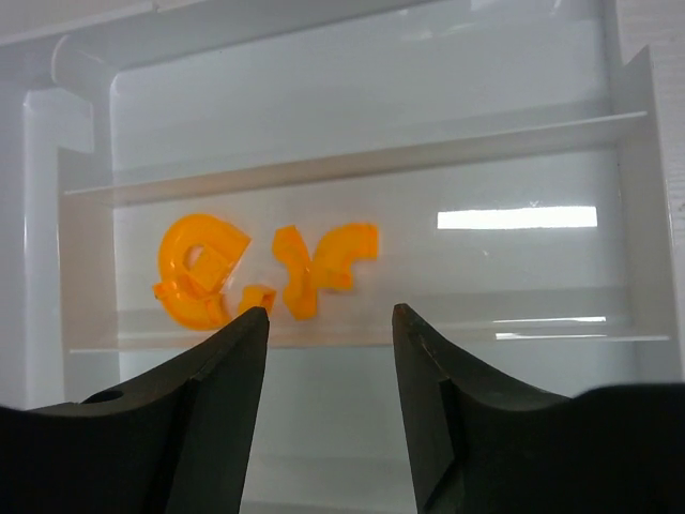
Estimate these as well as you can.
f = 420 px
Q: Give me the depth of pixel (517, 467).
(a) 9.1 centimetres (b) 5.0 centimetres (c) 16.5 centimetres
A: b
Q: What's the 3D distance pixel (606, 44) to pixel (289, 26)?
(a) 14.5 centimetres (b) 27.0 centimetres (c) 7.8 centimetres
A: a
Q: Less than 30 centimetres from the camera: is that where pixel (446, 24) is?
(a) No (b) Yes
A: b
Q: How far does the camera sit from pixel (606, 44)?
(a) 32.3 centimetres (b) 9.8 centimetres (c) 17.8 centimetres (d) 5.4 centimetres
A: c
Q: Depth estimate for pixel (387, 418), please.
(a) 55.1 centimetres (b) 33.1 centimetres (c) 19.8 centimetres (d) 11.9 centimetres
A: c
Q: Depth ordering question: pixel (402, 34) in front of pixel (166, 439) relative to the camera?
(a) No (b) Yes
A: a
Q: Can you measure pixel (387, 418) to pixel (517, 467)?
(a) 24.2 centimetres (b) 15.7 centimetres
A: b
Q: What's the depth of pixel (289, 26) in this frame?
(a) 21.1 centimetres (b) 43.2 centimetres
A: a
